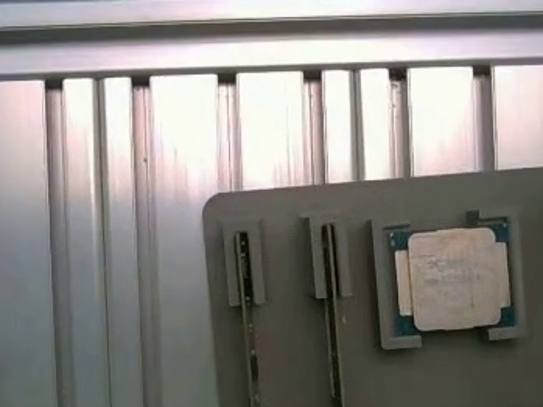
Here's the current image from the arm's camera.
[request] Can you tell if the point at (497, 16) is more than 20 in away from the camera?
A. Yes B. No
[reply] B
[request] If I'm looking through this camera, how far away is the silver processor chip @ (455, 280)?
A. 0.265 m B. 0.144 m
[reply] A
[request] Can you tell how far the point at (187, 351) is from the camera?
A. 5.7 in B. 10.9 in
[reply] B
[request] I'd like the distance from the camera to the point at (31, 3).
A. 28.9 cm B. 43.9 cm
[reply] A
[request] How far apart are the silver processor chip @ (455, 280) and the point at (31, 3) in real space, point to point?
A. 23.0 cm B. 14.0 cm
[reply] A
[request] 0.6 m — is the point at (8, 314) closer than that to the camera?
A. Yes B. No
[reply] A
